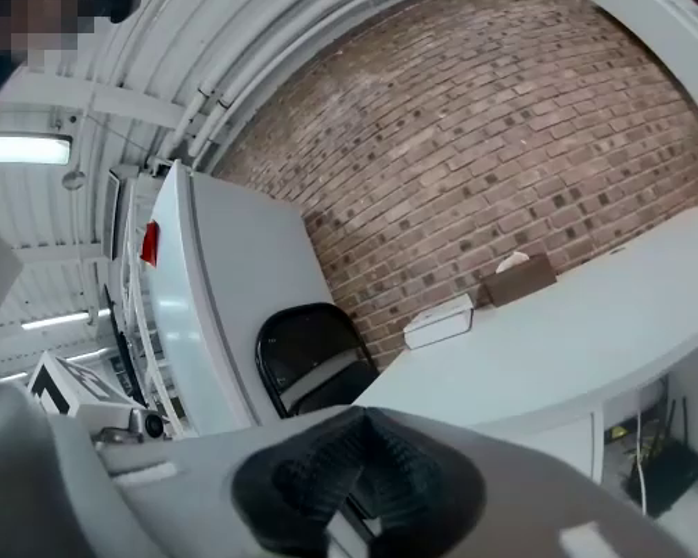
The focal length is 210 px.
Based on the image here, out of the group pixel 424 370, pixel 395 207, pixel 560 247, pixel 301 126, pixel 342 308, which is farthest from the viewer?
pixel 301 126

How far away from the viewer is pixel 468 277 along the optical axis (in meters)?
0.691

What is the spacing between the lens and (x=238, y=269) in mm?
596

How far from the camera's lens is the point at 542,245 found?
555 millimetres

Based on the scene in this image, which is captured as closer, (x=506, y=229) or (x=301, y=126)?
(x=506, y=229)

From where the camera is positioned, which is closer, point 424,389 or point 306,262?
point 424,389

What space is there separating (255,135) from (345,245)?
3.837ft

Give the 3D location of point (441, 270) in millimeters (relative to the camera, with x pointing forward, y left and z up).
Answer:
(744, -343, 36)

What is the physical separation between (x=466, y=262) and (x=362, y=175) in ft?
1.920

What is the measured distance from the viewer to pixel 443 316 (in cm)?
48.1

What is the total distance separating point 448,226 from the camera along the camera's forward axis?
72.8 cm

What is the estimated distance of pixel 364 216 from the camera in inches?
35.63

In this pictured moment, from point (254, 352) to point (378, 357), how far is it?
556mm

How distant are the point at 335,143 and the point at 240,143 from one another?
97.2cm

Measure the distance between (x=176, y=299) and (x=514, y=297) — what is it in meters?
0.958

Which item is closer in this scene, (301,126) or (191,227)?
(191,227)

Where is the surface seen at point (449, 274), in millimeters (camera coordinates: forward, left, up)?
(727, -370, 21)

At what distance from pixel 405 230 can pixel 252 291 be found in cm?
59.5

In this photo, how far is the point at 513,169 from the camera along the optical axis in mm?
598

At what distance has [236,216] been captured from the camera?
0.676 meters

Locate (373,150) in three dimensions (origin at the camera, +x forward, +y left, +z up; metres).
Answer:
(0.881, -0.100, 0.583)

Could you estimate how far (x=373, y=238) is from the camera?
88.6 cm

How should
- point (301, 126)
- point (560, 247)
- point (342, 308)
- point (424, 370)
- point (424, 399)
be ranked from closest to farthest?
point (424, 399), point (424, 370), point (560, 247), point (342, 308), point (301, 126)
